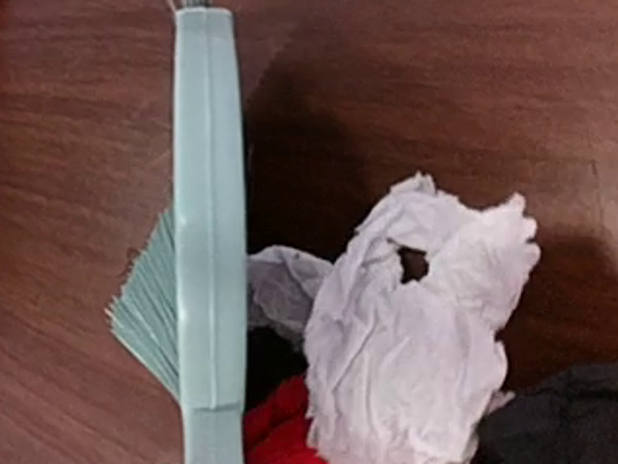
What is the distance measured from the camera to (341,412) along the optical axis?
5.44 inches

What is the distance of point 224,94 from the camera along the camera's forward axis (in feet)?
0.321

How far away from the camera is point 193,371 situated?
0.089 metres

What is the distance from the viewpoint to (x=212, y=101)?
0.317 ft

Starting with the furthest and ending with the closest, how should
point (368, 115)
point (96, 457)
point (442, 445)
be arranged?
point (96, 457)
point (368, 115)
point (442, 445)

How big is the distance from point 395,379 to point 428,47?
0.089m

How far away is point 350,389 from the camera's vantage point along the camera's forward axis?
13.8 cm

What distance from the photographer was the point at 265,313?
166mm

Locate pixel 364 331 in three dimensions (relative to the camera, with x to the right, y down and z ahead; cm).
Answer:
(1.2, 2.1, 14.1)

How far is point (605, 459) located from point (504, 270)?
1.97 inches

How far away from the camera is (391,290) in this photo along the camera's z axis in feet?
0.469

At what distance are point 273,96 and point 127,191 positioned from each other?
59mm

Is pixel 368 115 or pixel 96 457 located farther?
pixel 96 457

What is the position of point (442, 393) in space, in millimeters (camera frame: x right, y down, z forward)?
(28, 33, 132)

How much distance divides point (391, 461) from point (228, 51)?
0.089 m

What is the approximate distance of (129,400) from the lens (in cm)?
19.9

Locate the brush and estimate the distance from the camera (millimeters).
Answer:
[208,266], 87 millimeters

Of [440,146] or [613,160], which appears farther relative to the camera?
[440,146]
